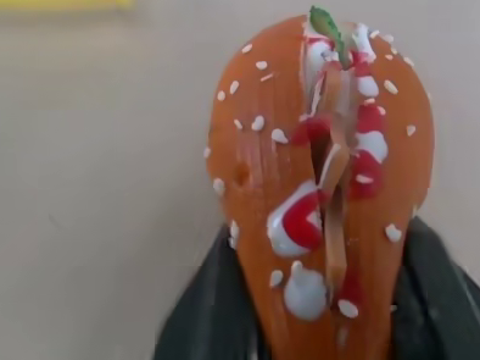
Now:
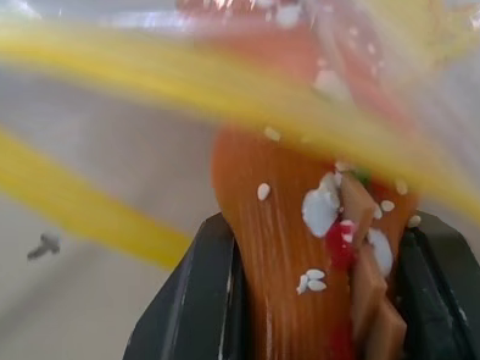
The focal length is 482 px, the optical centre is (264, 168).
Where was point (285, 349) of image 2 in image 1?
moved
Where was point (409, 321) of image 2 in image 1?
on the gripper
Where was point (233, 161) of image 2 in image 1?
moved
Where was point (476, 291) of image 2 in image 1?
on the gripper
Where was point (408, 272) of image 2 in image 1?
on the gripper
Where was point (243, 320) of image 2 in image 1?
on the gripper
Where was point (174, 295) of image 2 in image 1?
on the gripper
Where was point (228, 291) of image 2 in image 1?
on the gripper
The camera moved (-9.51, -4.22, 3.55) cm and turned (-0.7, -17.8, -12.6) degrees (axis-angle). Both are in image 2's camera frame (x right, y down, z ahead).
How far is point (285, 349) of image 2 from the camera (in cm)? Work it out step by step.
Match in image 1: it moved, so can't triangulate
Depth by eye ~ 6.3 cm
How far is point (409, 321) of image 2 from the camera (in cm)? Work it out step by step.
Match in image 1: it moves with the camera, so can't triangulate
Depth by eye ~ 6.4 cm
